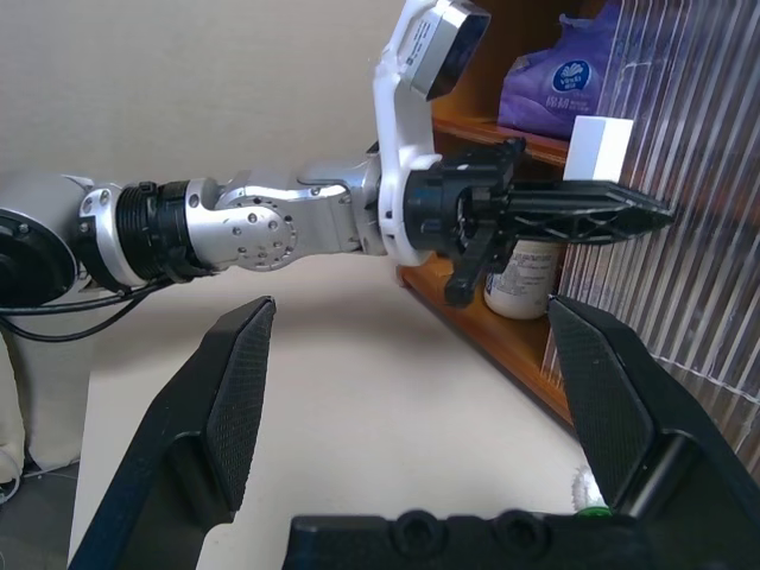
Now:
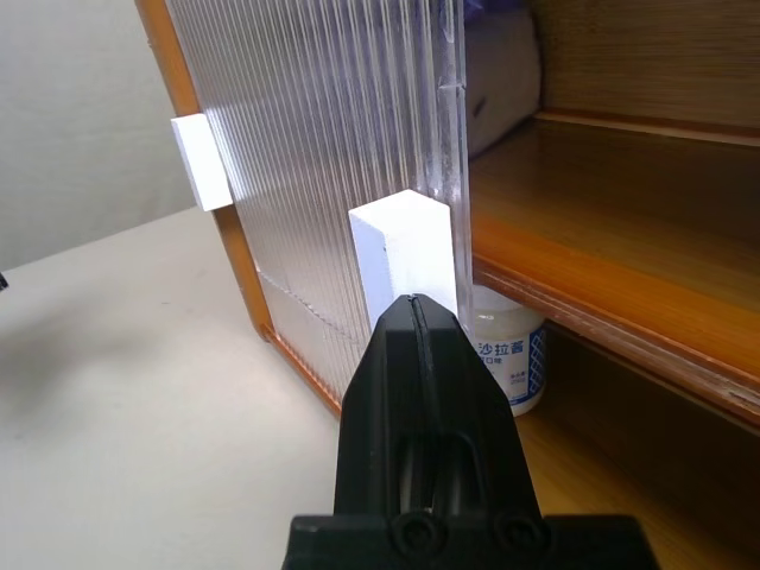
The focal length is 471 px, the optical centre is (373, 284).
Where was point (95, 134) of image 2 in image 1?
[237, 115]
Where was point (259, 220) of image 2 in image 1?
hidden
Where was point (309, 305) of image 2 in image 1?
hidden
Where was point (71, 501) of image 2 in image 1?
hidden
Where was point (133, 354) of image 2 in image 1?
[286, 279]
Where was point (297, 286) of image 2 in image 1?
hidden
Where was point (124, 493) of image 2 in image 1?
[297, 364]
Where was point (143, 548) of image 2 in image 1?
[319, 398]
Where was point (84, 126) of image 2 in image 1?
[231, 106]
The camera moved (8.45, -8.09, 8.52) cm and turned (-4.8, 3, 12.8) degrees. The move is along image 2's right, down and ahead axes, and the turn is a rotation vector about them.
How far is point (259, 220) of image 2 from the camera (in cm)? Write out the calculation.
In image 1: hidden, so can't triangulate
Estimated depth ≈ 23.4 cm
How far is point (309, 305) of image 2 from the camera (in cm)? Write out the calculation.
In image 1: hidden, so can't triangulate
Estimated depth ≈ 22.6 cm
